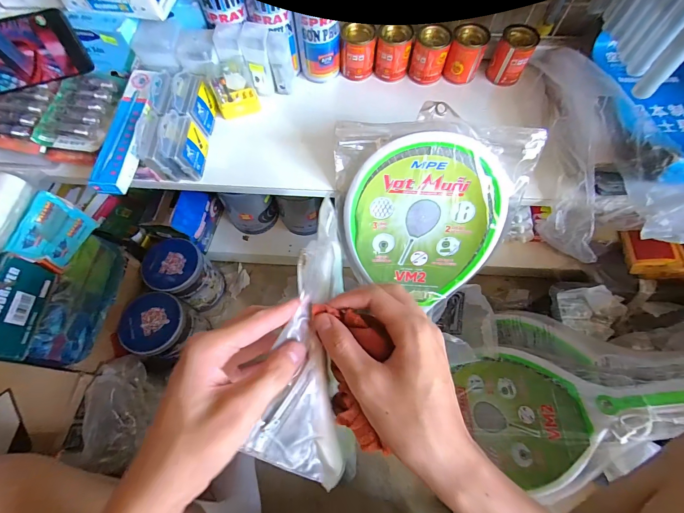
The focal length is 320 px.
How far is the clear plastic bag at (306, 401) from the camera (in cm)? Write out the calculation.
Opposite edges: (332, 203), (258, 459)
True size ~ 24.0 cm
Size in pixels = sqrt((332 - 258)**2 + (459 - 203)**2) = 266 px
Depth = focal length * true size / size in pixels = 320 * 24.0 / 266 = 28.9 cm
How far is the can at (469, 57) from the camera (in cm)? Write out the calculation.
Opposite edges: (475, 23), (458, 84)
True size ~ 10.2 cm
Size in pixels = sqrt((475 - 458)**2 + (84 - 23)**2) = 63 px
Depth = focal length * true size / size in pixels = 320 * 10.2 / 63 = 51.8 cm
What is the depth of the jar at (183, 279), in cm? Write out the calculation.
Opposite edges: (144, 255), (225, 291)
True size ~ 19.2 cm
Size in pixels = sqrt((225 - 144)**2 + (291 - 255)**2) = 89 px
Depth = focal length * true size / size in pixels = 320 * 19.2 / 89 = 69.0 cm
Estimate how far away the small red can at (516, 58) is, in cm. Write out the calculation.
Opposite edges: (527, 25), (496, 85)
True size ~ 10.8 cm
Size in pixels = sqrt((527 - 496)**2 + (85 - 25)**2) = 68 px
Depth = focal length * true size / size in pixels = 320 * 10.8 / 68 = 50.8 cm
